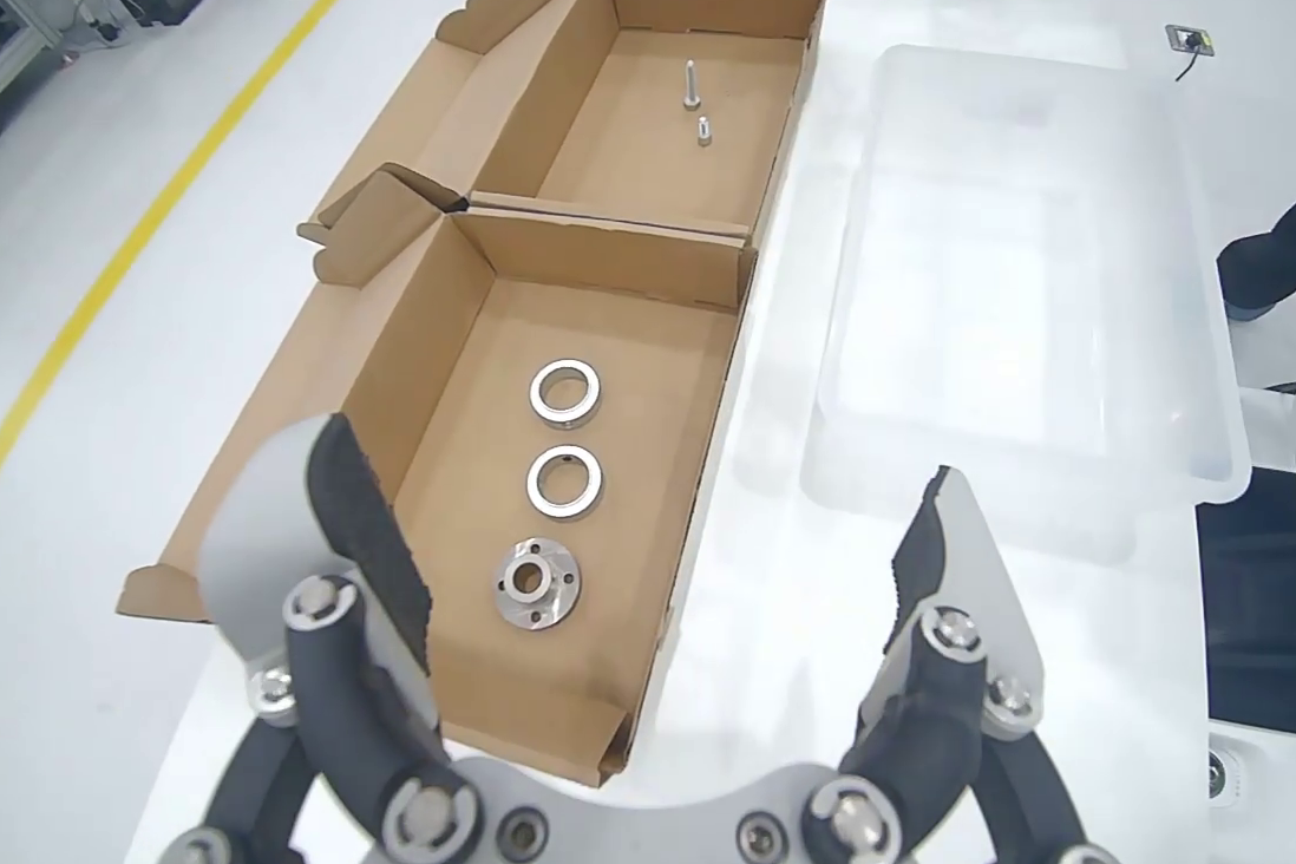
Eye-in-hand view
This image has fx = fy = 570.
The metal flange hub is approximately 5 centimetres in width.
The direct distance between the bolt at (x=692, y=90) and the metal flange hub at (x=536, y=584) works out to 45 centimetres.
